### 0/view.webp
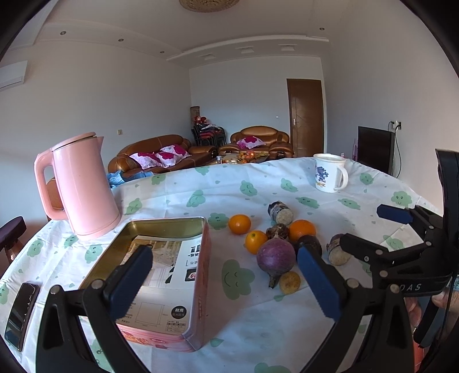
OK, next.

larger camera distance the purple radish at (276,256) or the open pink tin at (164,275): the open pink tin
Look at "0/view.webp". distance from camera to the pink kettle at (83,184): 0.3 m
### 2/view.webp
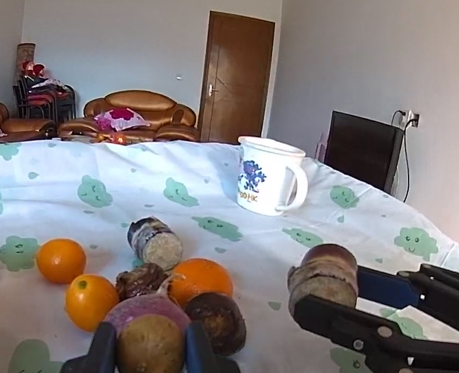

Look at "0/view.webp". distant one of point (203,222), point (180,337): point (203,222)
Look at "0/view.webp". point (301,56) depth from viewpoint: 3.0 m
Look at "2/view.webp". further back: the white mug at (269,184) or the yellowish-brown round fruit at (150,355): the white mug
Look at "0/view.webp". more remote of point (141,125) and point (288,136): point (288,136)
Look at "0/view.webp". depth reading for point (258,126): 3.8 m
